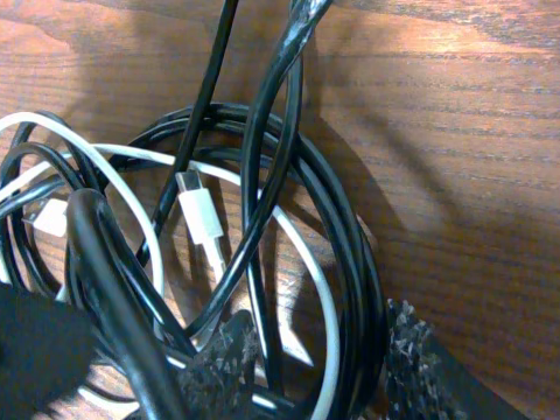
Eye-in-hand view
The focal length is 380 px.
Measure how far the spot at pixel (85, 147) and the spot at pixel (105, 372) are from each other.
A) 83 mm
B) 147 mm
A
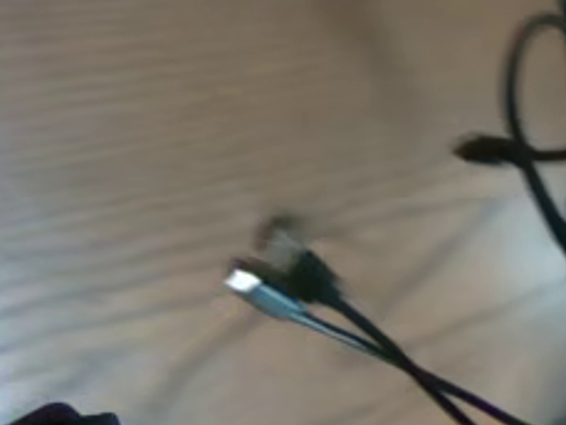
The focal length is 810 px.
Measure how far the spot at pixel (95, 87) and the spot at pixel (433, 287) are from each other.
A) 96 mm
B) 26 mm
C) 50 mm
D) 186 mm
D
